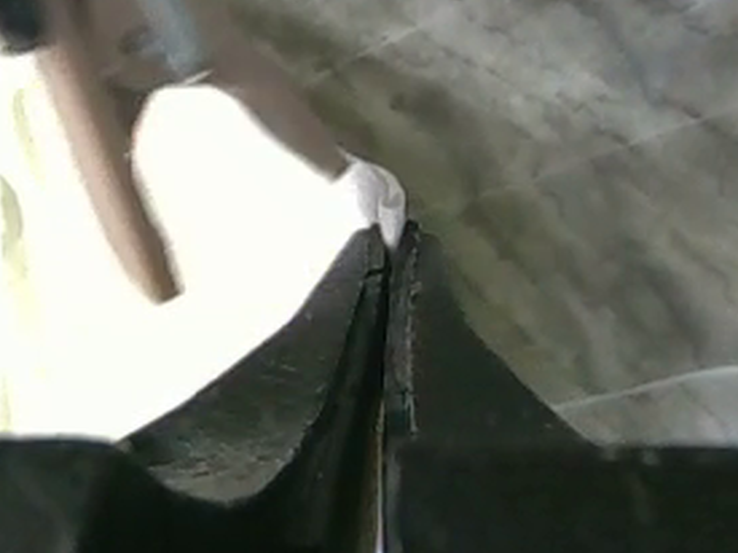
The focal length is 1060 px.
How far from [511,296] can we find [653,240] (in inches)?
1.31

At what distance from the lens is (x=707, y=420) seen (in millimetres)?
170

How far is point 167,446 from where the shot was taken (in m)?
0.078

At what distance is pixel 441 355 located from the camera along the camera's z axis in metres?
0.099

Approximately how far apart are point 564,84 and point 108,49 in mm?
89

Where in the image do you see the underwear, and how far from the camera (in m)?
(390, 208), 0.149 m

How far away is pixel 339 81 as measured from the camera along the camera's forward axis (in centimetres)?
22.0

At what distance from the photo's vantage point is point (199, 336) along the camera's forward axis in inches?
10.61

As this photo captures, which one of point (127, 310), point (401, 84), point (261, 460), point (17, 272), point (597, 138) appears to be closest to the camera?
point (261, 460)

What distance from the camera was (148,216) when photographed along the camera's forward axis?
123 mm

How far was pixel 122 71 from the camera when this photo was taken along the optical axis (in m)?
0.115

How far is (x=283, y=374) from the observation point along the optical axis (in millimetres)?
95

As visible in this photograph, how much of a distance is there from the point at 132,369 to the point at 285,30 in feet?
0.372

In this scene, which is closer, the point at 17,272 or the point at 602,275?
the point at 602,275

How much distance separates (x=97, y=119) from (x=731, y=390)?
0.348ft

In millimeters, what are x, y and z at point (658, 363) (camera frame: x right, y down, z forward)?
(48, 14, 175)

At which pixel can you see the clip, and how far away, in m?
[89,65], 0.112 m

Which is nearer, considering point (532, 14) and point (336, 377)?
point (336, 377)

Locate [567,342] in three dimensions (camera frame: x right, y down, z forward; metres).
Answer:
(0.035, 0.011, 0.189)
